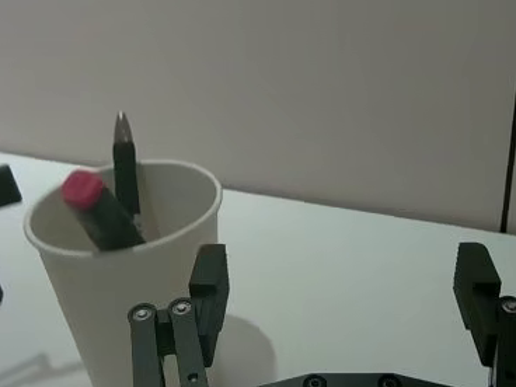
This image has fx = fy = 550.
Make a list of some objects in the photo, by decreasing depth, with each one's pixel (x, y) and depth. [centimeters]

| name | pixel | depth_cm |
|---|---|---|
| black pen | [124, 150] | 28.5 |
| red-capped black marker | [101, 216] | 20.4 |

